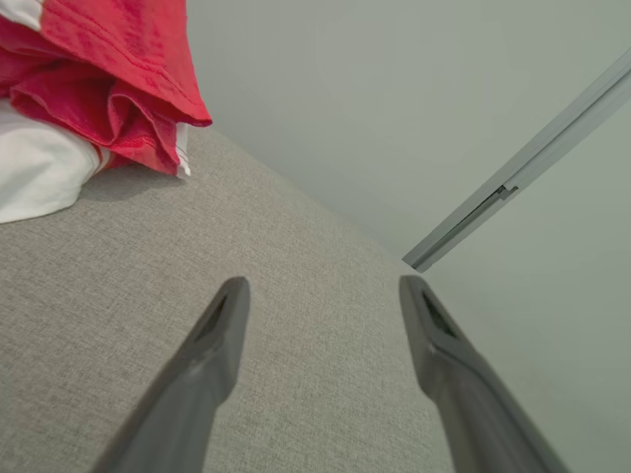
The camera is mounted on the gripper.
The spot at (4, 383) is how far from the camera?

14.4 cm

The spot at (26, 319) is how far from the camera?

16.4 cm

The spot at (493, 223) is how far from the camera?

74.7 cm

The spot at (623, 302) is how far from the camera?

79.1 cm

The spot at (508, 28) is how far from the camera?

57.6 cm

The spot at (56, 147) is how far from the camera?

20.1 cm

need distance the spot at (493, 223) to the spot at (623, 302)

37.6 cm

